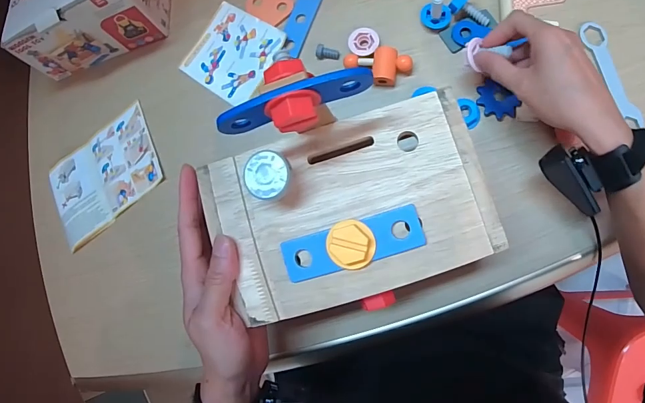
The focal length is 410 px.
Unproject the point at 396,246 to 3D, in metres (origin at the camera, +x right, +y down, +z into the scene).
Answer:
(0.050, 0.031, 0.275)

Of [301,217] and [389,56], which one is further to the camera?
[389,56]

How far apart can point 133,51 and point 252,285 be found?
0.373m

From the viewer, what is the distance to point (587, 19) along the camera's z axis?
367 millimetres

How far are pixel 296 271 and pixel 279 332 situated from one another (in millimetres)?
157

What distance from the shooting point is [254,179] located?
304 millimetres

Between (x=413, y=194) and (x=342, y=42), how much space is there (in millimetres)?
224

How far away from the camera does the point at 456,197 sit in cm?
27.3

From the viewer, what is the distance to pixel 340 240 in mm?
271

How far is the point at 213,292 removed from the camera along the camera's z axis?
0.278 m

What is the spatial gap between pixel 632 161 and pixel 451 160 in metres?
0.148

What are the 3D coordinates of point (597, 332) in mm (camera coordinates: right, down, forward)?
(570, 319, 719)

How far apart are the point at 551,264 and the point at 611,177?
0.128m

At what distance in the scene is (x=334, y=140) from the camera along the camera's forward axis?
0.960 feet

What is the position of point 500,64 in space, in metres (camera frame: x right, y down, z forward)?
(0.150, -0.116, 0.312)

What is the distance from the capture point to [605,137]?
10.18 inches

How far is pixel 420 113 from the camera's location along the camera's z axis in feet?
0.926

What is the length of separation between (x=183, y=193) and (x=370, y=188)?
0.146 meters

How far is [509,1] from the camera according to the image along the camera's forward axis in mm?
379
